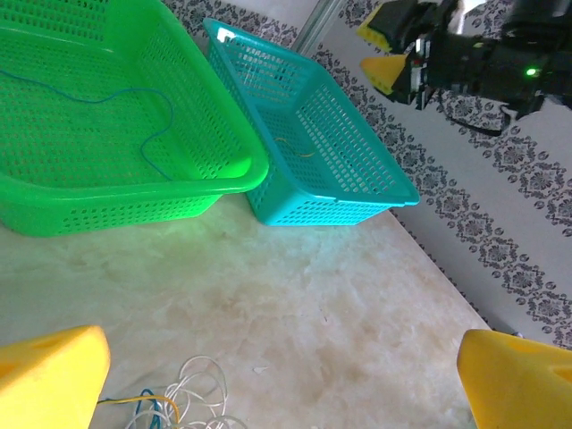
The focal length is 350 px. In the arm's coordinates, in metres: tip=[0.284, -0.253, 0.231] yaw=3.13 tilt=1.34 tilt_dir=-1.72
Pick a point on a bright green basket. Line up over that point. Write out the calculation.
Bright green basket: at (76, 173)
Where the gripper would land: below the picture
Error right in the picture: about -0.118 m
Error up in the picture: about 0.240 m
Picture right, in the arm's axes = (cos(yaw), sin(yaw)) = (cos(3.13), sin(3.13)) = (-1.000, 0.012)
Picture up, in the arm's axes = (-sin(yaw), cos(yaw)) = (-0.012, -1.000)
Move = error right * picture right + error up * picture up = -0.118 * (-1.000, 0.012) + 0.240 * (-0.012, -1.000) = (0.115, -0.241) m
Target = tip + move = (0.284, -0.253) + (0.115, -0.241) = (0.399, -0.494) m
Length of the move = sqrt(0.115^2 + (-0.241)^2) = 0.267 m
Lined up before moving (within 0.02 m)? 0.267 >= 0.02, so no
